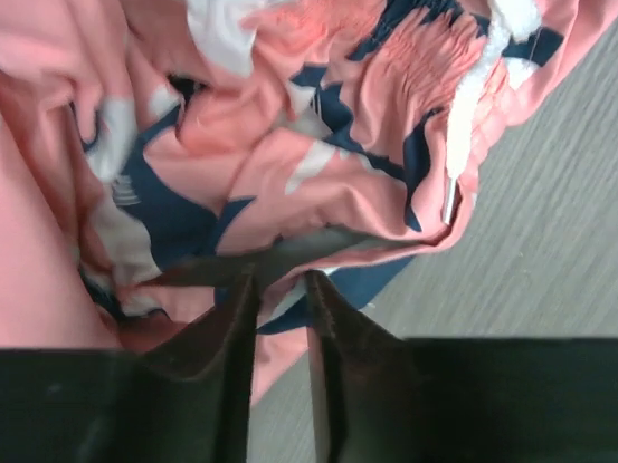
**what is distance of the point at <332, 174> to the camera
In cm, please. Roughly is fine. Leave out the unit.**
14

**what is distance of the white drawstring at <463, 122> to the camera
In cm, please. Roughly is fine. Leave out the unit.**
13

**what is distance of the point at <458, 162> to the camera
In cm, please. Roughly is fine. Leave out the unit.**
13

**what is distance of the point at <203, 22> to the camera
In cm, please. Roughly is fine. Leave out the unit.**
12

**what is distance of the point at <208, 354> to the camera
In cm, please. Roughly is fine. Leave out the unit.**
8

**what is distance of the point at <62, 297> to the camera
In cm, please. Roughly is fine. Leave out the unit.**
14

